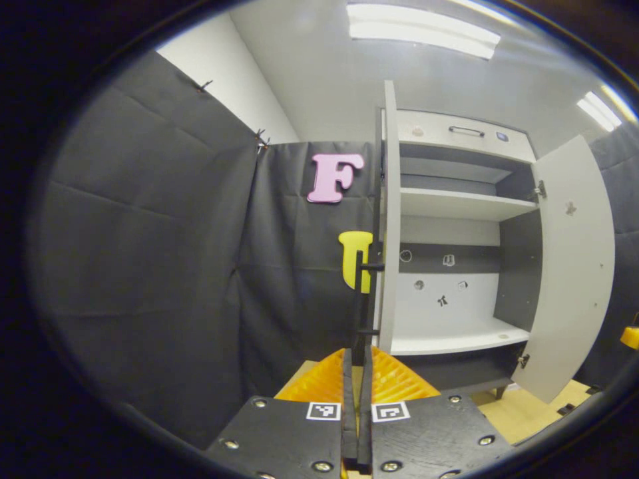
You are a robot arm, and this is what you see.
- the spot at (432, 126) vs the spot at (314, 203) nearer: spot at (432, 126)
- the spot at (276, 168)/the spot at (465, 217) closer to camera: spot at (465, 217)
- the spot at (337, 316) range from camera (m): 0.97
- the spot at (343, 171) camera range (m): 1.04
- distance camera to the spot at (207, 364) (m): 0.82
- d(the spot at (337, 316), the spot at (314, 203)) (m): 0.65
